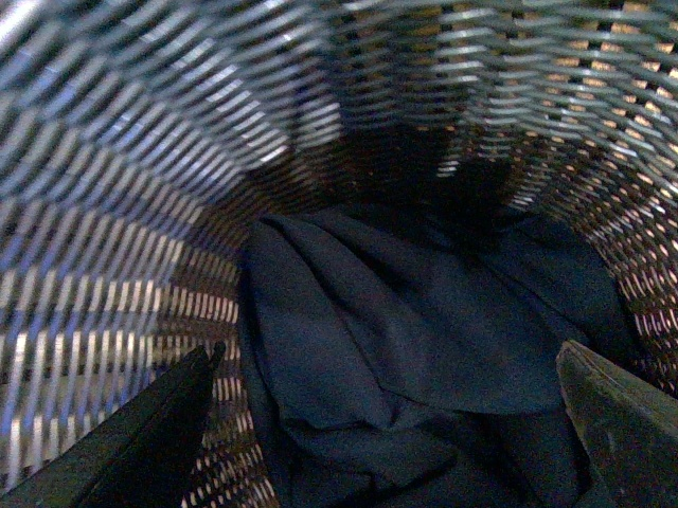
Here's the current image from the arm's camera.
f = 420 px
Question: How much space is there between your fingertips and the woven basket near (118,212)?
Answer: ~0.154 meters

